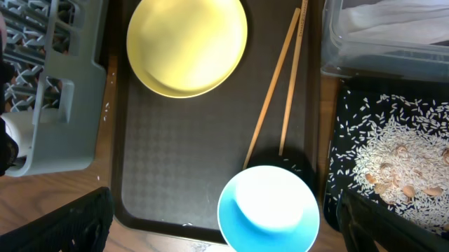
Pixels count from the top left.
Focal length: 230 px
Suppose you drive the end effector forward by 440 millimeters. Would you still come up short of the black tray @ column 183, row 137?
no

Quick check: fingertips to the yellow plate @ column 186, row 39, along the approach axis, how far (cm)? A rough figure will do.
30 centimeters

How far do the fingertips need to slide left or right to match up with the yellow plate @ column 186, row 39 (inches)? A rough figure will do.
2 inches left

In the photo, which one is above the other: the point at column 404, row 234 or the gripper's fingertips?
the gripper's fingertips

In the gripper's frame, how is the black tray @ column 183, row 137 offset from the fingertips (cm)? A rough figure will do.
6 centimeters left, 9 centimeters down, 23 centimeters forward

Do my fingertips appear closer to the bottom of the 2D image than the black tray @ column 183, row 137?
yes

